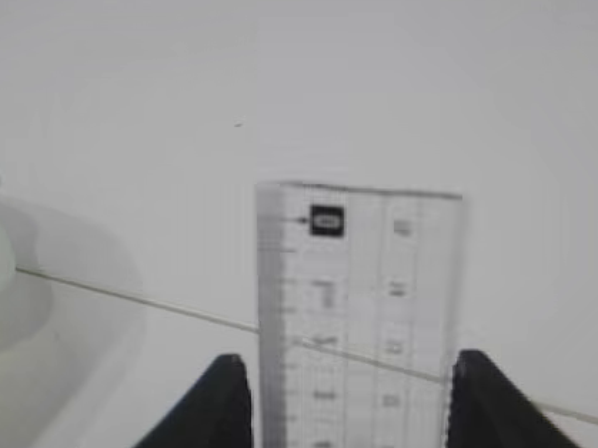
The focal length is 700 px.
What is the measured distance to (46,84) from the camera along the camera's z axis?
0.512 meters

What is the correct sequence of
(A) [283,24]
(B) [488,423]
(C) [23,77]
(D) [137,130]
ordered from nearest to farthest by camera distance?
(B) [488,423], (D) [137,130], (C) [23,77], (A) [283,24]

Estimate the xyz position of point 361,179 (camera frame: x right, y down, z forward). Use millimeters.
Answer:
(37, -26, 406)

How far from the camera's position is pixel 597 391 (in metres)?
0.274

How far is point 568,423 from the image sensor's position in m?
0.262

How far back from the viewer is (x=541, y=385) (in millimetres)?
277

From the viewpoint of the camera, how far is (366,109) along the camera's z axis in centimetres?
47.7

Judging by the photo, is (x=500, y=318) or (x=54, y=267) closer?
(x=500, y=318)

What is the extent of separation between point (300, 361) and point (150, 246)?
259mm

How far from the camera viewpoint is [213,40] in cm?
57.8

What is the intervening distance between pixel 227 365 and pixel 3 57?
51.0 cm

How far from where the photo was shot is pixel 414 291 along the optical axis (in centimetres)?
10.6

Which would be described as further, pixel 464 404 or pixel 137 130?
pixel 137 130

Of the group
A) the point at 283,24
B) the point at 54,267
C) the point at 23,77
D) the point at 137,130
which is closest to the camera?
the point at 54,267

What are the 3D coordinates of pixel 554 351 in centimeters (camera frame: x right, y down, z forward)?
(10.9, 5.4, 29.2)

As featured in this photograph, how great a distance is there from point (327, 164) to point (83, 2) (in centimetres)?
35.3

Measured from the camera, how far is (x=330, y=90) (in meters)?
0.502

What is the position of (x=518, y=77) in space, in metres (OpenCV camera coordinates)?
(0.165, -0.110, 0.516)

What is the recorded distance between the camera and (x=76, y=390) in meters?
0.283

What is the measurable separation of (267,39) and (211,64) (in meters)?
0.066

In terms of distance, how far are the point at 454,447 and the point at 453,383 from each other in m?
0.010

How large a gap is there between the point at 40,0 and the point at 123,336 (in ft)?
1.493

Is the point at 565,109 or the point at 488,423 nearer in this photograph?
the point at 488,423
